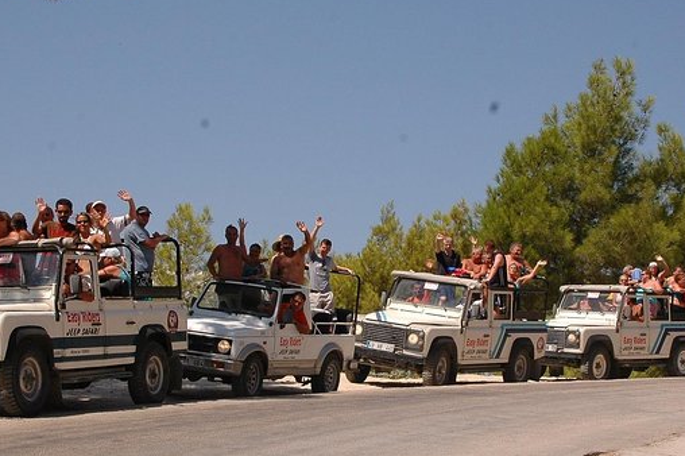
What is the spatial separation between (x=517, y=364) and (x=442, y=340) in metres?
2.71

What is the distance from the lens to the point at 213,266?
21.4 metres

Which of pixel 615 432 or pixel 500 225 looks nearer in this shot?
pixel 615 432

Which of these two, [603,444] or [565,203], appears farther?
[565,203]

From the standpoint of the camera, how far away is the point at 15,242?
16.5 metres

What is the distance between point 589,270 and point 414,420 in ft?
82.8

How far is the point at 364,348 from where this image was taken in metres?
24.4

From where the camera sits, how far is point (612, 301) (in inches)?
1137

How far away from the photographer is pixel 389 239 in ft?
152

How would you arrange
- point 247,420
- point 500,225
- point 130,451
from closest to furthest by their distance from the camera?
point 130,451 < point 247,420 < point 500,225

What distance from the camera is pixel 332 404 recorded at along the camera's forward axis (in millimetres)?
18134

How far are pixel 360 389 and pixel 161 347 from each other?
647cm

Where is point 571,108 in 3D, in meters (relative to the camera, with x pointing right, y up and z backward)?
(7.04, 3.67, -42.42)

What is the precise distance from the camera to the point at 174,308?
61.1 ft

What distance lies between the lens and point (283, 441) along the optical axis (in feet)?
44.3

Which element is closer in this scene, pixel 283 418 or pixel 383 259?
pixel 283 418

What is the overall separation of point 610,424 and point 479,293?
8472 mm

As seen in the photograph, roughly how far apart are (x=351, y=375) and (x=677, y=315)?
8.76 m

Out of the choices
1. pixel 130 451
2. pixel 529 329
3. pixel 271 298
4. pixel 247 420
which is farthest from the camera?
pixel 529 329

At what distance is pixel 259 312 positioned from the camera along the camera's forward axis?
2059 cm

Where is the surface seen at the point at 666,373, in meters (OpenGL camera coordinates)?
(7.17, -3.21, -30.47)

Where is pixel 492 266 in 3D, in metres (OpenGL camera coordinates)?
(2.78, -0.71, -25.56)

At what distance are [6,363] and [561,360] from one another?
1524 cm
